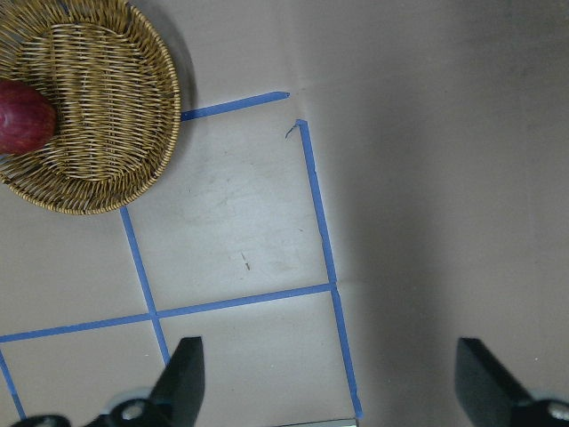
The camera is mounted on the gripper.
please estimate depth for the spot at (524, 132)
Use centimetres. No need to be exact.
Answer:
45 cm
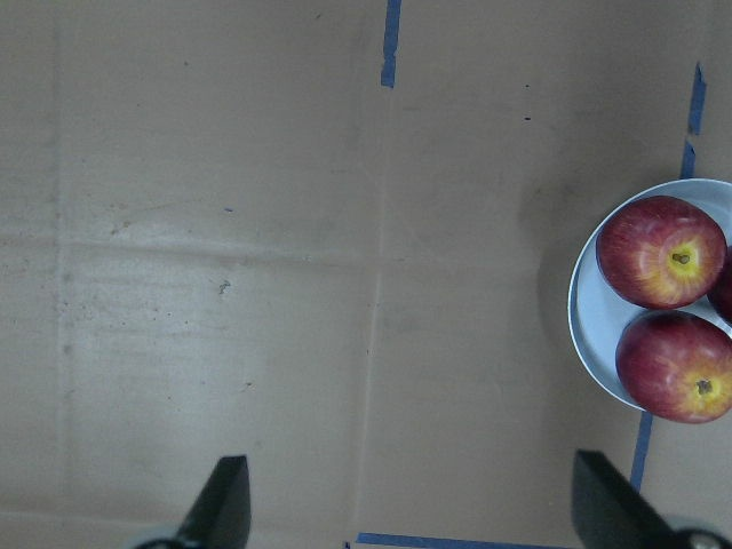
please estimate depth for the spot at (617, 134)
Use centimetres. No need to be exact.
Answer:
40 cm
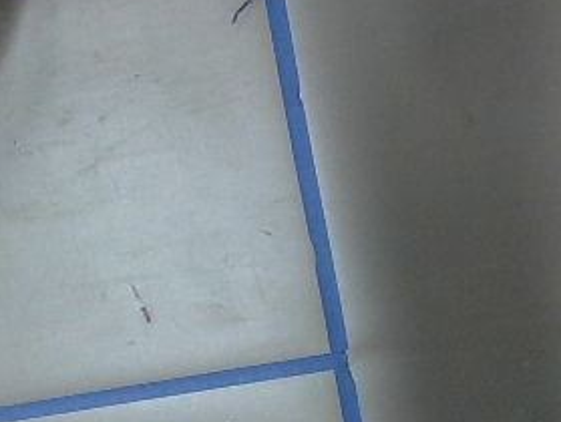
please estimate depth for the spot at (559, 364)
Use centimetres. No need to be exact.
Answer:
51 cm
